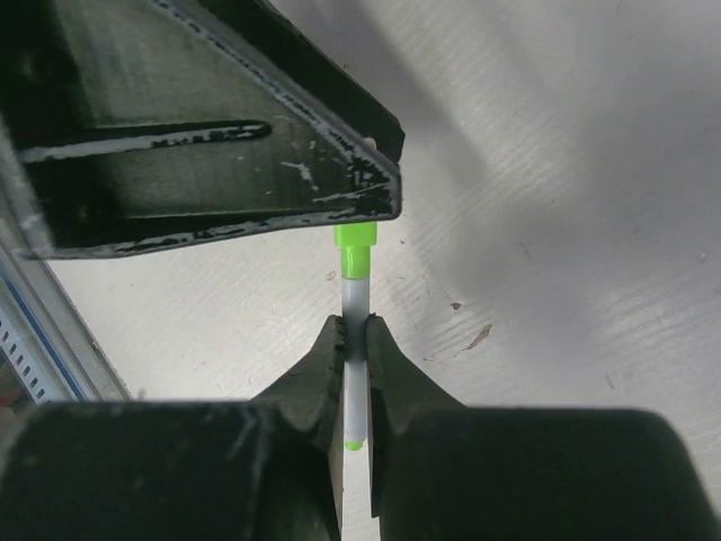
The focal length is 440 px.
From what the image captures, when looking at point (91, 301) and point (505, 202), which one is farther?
point (91, 301)

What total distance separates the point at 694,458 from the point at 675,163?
0.107m

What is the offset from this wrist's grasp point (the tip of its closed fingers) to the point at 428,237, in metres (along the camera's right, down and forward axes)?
(0.029, -0.033, 0.035)

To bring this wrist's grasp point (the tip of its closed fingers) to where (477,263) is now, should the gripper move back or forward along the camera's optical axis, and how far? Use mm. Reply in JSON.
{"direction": "forward", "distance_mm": 29}

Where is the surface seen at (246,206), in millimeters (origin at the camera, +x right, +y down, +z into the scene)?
(-29, -16, 108)

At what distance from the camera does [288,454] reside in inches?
1.64

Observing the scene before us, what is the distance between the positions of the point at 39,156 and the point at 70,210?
0.013m

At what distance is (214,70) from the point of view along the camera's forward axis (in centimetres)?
9.3

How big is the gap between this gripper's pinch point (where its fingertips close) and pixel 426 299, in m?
0.051

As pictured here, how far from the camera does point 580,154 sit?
0.153m

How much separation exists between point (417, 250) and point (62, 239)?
0.419ft

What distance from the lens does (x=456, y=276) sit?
7.19 inches

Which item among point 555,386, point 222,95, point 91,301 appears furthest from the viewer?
point 91,301

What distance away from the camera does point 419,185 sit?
0.181 m

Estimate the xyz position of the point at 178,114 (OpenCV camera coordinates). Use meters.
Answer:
(-0.041, -0.036, 0.098)

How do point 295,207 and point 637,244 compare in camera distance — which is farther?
point 637,244

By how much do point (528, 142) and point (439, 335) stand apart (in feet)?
0.282

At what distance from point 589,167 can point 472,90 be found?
0.051m

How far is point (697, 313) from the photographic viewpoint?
0.490 ft

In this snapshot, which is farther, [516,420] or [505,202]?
[505,202]

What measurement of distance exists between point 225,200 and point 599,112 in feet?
0.417

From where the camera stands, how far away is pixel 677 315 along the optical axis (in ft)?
0.498

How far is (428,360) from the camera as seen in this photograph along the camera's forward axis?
0.201m

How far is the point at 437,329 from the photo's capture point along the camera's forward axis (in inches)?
7.55

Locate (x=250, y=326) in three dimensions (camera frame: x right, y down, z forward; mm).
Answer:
(-61, 29, 238)

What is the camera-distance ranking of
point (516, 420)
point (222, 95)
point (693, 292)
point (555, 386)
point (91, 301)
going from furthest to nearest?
1. point (91, 301)
2. point (555, 386)
3. point (693, 292)
4. point (222, 95)
5. point (516, 420)

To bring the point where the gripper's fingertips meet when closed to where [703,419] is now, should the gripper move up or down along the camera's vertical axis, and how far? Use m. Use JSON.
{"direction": "down", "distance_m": 0.035}
